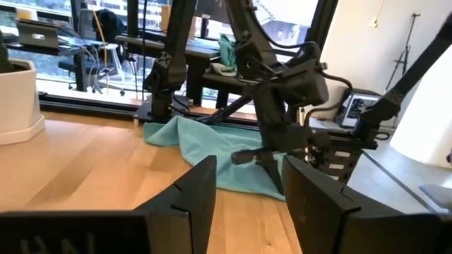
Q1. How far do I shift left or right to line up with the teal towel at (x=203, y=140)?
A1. left: 0.07 metres

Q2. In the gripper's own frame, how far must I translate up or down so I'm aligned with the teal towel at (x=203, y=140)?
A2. down: 0.15 metres

